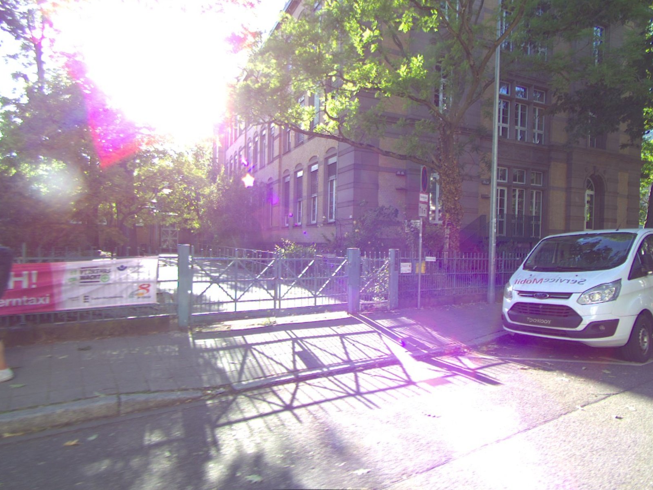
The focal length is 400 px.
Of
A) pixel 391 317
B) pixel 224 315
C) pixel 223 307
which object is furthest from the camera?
pixel 223 307

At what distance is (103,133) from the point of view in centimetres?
784

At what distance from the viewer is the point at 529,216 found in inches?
864

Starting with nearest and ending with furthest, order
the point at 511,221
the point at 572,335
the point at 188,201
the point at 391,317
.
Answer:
1. the point at 572,335
2. the point at 391,317
3. the point at 511,221
4. the point at 188,201

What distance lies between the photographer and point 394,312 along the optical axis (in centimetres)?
859

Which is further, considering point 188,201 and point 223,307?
point 188,201

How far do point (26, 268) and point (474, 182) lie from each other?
18.1 meters

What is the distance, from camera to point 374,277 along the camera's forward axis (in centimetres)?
889

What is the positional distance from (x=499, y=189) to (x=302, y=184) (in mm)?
12253

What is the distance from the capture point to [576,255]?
7848 millimetres

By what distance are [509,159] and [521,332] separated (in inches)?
648

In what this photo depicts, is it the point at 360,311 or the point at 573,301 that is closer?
the point at 573,301

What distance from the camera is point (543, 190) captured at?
22.0 meters

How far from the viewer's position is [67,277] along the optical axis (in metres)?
5.68

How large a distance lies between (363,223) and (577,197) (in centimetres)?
1481

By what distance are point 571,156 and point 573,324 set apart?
65.6 feet

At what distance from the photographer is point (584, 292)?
19.6 feet

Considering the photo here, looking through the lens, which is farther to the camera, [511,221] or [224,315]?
[511,221]

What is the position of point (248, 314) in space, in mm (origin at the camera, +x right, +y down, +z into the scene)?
(-1433, 1225, 7329)

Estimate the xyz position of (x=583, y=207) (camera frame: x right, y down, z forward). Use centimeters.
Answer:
(1499, -208, 2368)

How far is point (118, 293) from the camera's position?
6.03 metres

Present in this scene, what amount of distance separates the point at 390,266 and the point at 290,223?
1532 cm

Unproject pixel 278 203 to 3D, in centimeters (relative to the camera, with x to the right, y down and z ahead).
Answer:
(-308, -260, 2603)
